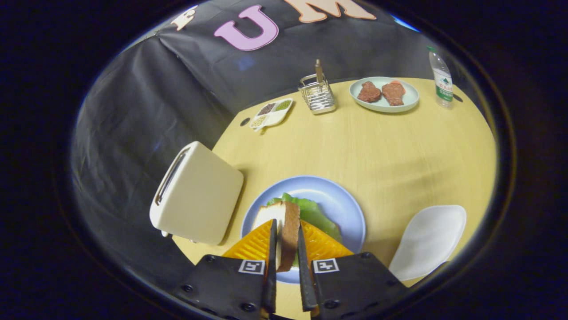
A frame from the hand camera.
<question>How much farther than the spot at x=170, y=212 is the spot at x=181, y=98 from the camera? I need it in cm. Round it. Format: JSON</question>
<answer>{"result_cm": 39}</answer>
<question>How much farther than the spot at x=308, y=174 is the spot at x=220, y=74 from the camera? I need it in cm. Round it. Format: JSON</question>
<answer>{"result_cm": 29}</answer>
<question>How much farther than the spot at x=377, y=228 is the spot at x=167, y=150 from the camera? I need it in cm. Round it. Format: JSON</question>
<answer>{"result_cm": 38}</answer>
<question>What's the range from the camera to the spot at x=205, y=190? I need it in cm. Round it. Format: JSON</question>
<answer>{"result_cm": 25}</answer>
<question>What's the spatial distance between the spot at x=308, y=174 and the spot at x=167, y=150? I need it in cm. Round it. Format: JSON</question>
<answer>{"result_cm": 70}</answer>
<question>Please estimate how far the spot at x=205, y=190 lies from the spot at x=181, y=98. I need it in cm. Round it. Format: JSON</question>
<answer>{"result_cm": 73}</answer>
